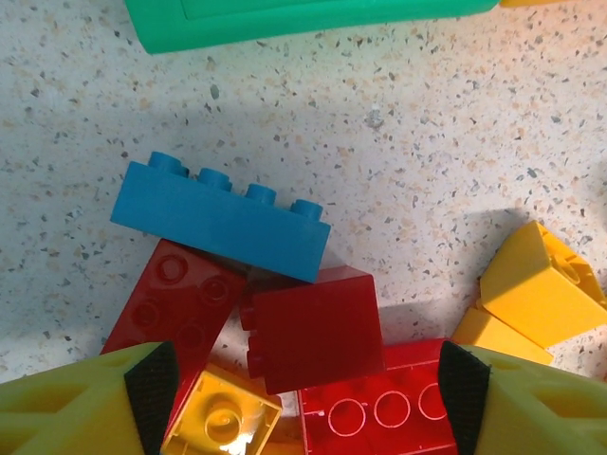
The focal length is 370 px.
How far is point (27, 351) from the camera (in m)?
0.13
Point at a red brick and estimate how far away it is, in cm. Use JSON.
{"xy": [319, 328], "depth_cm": 11.4}
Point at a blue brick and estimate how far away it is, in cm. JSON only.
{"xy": [219, 215], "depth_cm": 11.1}
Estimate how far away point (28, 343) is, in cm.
13.2
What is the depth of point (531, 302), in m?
0.13
